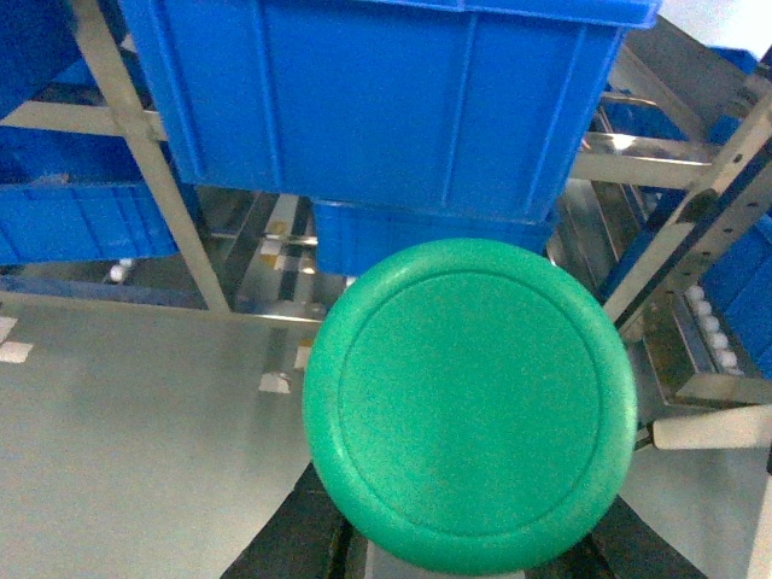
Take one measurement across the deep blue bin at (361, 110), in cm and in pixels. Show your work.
True span ≈ 31.2 cm
Opposite edges: (159, 110), (592, 110)
Span in the image = 592 − 159 = 433 px
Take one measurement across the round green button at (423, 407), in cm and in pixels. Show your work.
True span ≈ 4.4 cm
Opposite edges: (304, 407), (635, 407)
Span in the image = 635 − 304 = 331 px
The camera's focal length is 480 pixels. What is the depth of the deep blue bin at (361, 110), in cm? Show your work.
Depth = focal length × true span ÷ span in the image = 480 × 31.2 ÷ 433 = 34.6 cm
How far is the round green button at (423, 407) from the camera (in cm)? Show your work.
Depth = focal length × true span ÷ span in the image = 480 × 4.4 ÷ 331 = 6.4 cm
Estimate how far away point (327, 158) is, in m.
0.37
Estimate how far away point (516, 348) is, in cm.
6.5
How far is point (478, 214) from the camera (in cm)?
39.3
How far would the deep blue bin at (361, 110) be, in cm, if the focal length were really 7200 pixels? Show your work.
Depth = focal length × true span ÷ span in the image = 7200 × 31.2 ÷ 433 = 518.8 cm
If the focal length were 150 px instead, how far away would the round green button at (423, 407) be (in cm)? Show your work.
Depth = focal length × true span ÷ span in the image = 150 × 4.4 ÷ 331 = 2.0 cm
